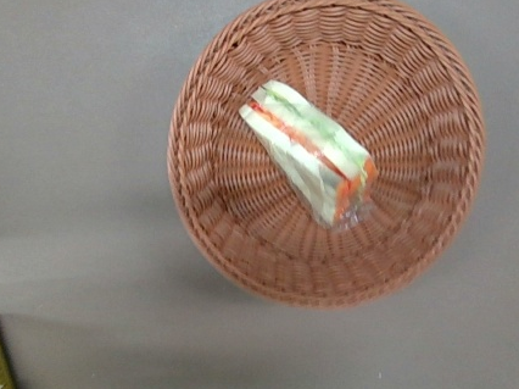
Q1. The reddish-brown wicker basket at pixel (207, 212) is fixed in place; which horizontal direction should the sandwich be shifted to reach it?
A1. left

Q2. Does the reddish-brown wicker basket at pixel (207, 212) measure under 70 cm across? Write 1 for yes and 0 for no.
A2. 1

